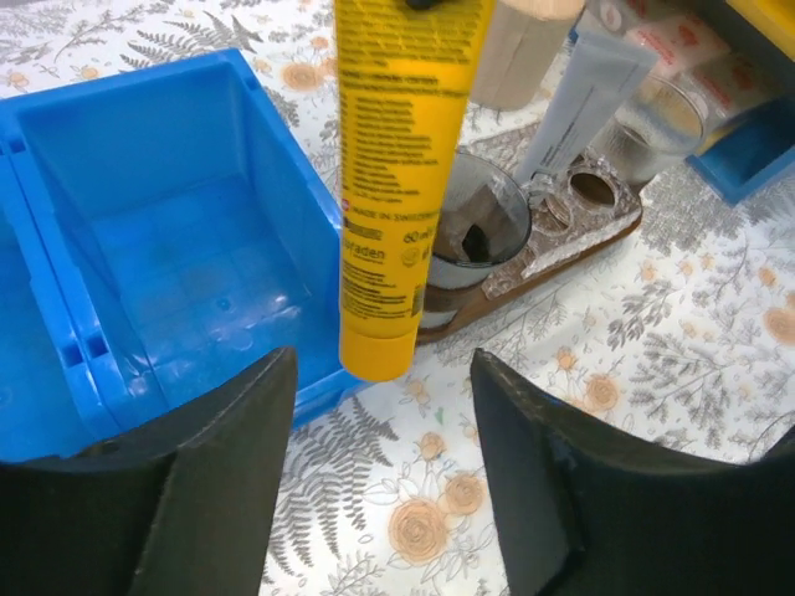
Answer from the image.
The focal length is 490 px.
Seen from the wrist camera, the yellow toothpaste is offset from the fingertips by 0.006 metres to the right.
Relative to the jaws, the side-to-side position of the tan cardboard roll is 0.127 metres to the right.
The camera sees the yellow toothpaste at a depth of 0.121 metres.
The sideways correction needed to align the end effector with the blue bin at pixel x=186, y=217 is 0.163 metres to the left.
The forward distance from the fingertips along the gripper's axis to the tan cardboard roll is 0.389 metres.
The image puts the blue bin at pixel x=186, y=217 at a depth of 0.393 metres.
